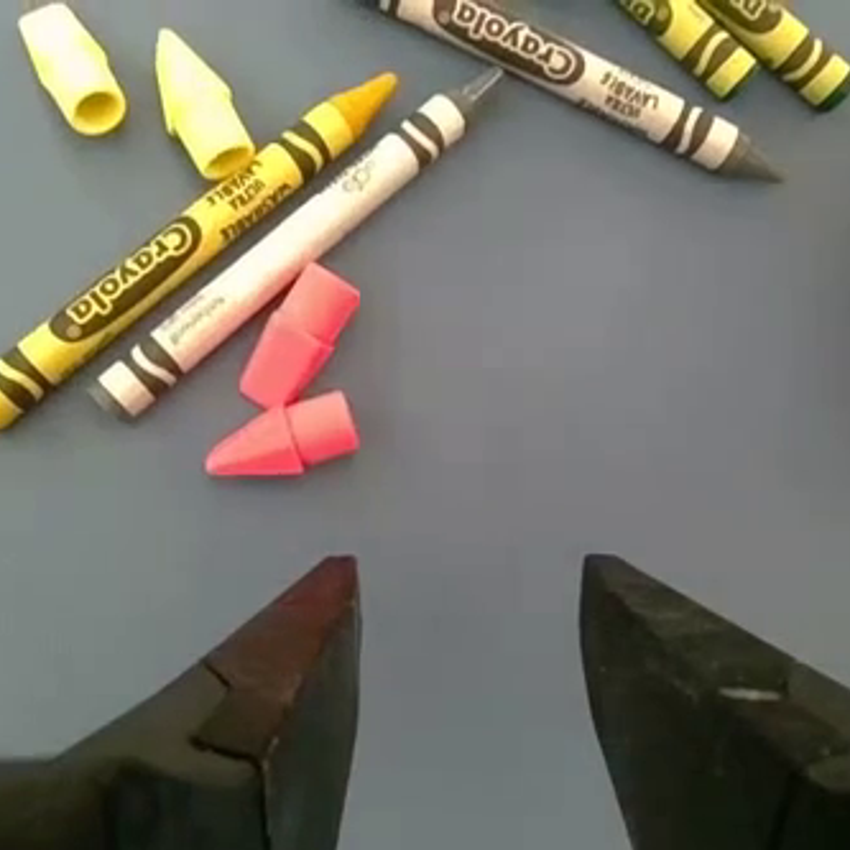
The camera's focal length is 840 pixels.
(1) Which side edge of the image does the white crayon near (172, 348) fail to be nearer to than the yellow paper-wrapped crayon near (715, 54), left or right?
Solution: right
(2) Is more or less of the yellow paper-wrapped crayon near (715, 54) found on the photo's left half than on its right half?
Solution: less
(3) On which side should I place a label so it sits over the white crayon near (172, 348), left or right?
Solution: left
